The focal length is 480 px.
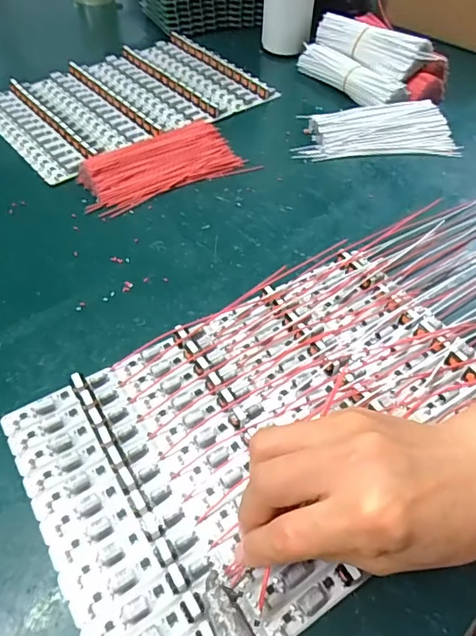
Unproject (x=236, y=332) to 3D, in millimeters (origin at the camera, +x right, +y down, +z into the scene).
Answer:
(-1, 11, 347)

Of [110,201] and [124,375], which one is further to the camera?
[110,201]

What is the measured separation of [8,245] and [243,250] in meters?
0.196

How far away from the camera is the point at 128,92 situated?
22.05 inches

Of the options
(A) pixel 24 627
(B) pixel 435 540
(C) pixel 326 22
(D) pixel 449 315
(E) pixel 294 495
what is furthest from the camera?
(C) pixel 326 22

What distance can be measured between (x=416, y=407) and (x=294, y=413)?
8.2 centimetres

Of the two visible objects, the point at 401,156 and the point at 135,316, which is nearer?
the point at 135,316

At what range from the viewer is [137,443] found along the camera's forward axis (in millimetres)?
291

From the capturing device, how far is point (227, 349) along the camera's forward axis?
339mm

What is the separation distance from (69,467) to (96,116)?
39.2 cm

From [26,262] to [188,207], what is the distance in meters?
0.147

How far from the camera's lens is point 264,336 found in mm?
340

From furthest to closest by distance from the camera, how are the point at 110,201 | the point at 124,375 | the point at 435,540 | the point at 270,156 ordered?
1. the point at 270,156
2. the point at 110,201
3. the point at 124,375
4. the point at 435,540

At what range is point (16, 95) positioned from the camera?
537 millimetres

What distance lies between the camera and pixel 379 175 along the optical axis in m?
0.478

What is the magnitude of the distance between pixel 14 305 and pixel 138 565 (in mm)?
212

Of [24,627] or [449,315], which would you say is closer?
[24,627]

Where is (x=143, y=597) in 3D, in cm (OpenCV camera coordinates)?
(-4.8, 14.2, 24.0)

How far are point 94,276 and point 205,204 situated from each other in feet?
0.424

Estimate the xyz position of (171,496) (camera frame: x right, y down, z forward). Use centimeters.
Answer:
(-3.8, 10.3, 27.3)

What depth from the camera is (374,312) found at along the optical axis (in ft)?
1.161

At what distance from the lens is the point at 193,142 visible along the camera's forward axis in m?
0.480

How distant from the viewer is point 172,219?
42.9cm
